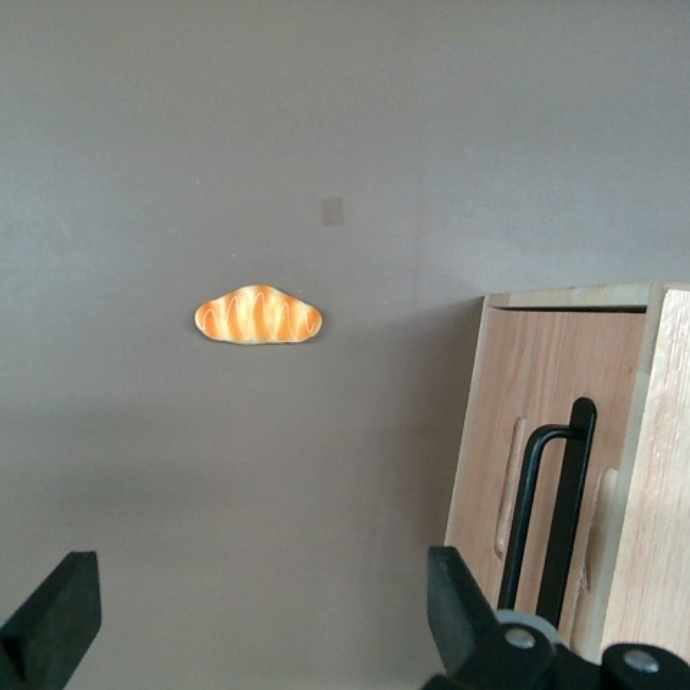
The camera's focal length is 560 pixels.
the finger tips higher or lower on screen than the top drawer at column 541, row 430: lower
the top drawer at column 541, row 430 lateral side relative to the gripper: right
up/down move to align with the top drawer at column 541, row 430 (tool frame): down 3.1cm
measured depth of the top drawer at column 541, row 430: 36.3cm
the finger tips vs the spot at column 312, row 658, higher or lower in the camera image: higher
